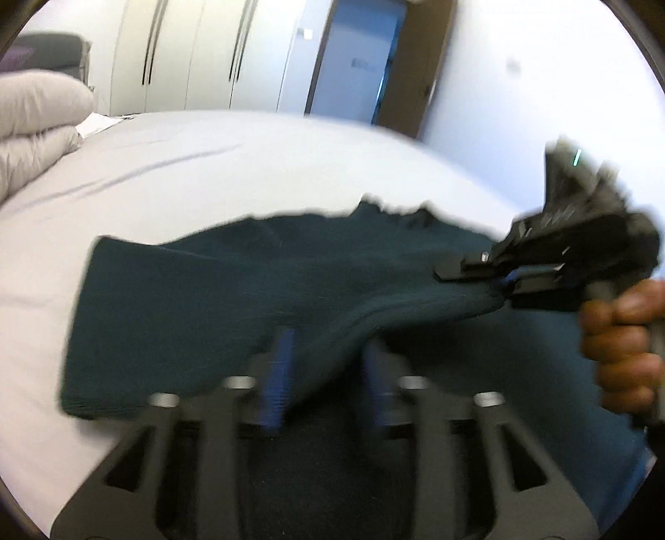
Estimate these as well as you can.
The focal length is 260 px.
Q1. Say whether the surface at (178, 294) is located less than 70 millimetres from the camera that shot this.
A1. nope

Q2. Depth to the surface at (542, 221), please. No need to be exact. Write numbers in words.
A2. ninety-four millimetres

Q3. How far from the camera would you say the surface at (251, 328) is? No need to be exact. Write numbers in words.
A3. one hundred forty-three millimetres

